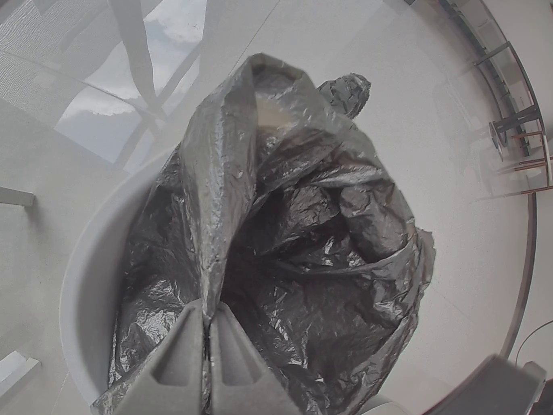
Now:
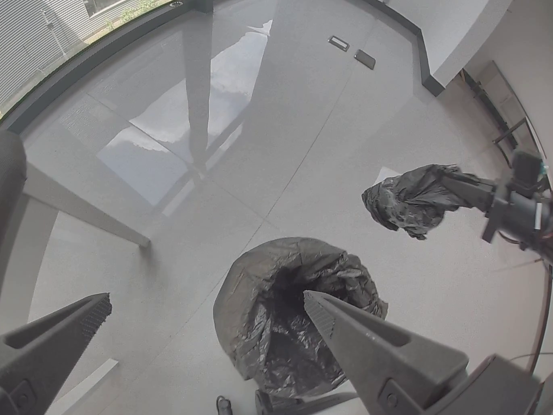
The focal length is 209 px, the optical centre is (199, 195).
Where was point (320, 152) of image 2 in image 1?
[271, 38]
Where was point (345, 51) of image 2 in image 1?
out of view
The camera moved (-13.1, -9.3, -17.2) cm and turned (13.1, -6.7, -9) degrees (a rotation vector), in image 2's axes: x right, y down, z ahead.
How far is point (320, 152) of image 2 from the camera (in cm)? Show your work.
In image 1: (271, 38)
Lens distortion: too large to triangulate
Depth by eye ≈ 61.2 cm
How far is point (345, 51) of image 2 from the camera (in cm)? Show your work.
In image 1: out of view, so can't triangulate
Depth by eye ≈ 82.7 cm
